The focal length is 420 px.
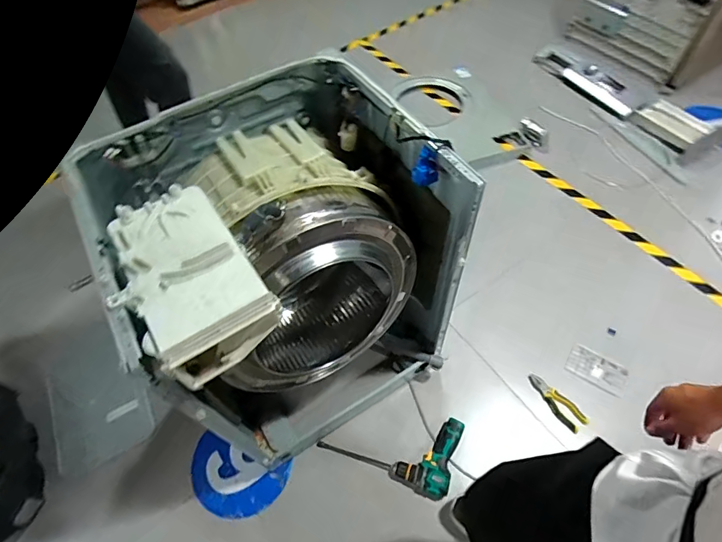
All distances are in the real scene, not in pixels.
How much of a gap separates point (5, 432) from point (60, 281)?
2.206 ft

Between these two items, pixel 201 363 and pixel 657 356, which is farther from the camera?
pixel 657 356

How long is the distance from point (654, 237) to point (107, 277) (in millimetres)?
1713

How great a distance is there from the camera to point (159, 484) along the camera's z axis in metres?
1.344

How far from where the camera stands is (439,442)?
3.933 feet

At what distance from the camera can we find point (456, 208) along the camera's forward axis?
786 mm

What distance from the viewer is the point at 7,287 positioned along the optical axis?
5.208 ft

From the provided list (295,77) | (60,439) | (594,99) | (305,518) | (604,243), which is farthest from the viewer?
(594,99)

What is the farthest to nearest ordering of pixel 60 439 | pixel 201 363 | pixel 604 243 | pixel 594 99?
1. pixel 594 99
2. pixel 604 243
3. pixel 60 439
4. pixel 201 363

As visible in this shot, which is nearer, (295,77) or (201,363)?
(201,363)

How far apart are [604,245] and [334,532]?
1.318 meters

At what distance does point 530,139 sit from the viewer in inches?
72.22

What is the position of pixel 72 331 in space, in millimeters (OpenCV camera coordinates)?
(-1144, 241, 1669)

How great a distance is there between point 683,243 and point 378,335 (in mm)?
1212

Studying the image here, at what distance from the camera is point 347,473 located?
1182mm

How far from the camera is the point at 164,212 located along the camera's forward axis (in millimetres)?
692

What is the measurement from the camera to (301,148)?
33.26 inches

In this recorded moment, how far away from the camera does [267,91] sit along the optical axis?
91.8 centimetres

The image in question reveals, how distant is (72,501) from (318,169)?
121.1 centimetres

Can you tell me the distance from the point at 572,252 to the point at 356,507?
1.125 m

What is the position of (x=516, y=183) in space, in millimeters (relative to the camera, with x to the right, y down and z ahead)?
(629, -355, 1706)

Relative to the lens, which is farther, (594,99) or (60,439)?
(594,99)

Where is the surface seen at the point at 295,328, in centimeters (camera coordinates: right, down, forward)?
(-17.9, 15.6, 114.9)
